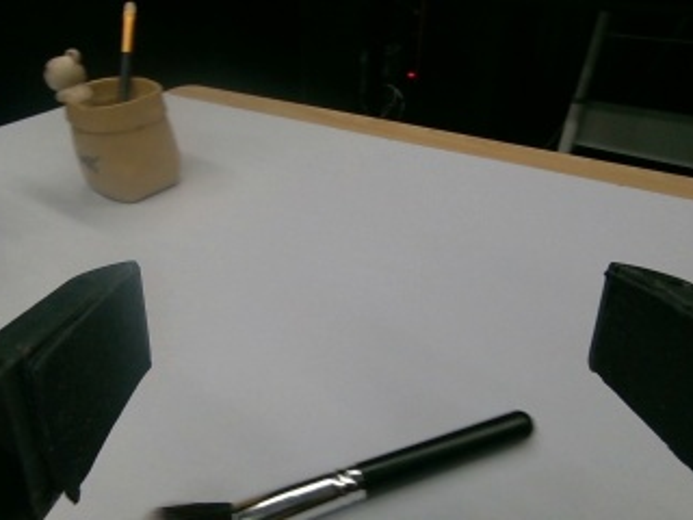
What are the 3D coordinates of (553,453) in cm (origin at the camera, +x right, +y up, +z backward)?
(8.1, -7.6, -18.7)

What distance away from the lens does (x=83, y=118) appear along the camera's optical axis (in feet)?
1.06

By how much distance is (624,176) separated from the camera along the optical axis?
0.42 m

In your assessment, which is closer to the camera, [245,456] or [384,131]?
[245,456]

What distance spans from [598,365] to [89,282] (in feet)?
0.31

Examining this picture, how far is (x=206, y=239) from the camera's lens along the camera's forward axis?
12.37 inches

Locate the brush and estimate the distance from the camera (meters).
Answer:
[377, 471], 0.167 meters

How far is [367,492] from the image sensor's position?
165mm

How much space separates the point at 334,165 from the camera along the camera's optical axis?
0.41 m

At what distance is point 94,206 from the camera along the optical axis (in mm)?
354

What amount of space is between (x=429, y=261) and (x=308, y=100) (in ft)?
4.54

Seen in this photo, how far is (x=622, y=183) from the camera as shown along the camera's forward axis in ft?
1.35

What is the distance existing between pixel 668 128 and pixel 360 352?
156.9 centimetres

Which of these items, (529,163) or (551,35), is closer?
(529,163)

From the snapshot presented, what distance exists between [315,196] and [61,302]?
0.981 ft

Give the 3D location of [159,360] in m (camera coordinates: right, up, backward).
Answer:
(-0.092, -0.049, -0.225)

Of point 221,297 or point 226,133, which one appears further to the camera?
point 226,133

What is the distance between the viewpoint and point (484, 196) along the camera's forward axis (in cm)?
36.0
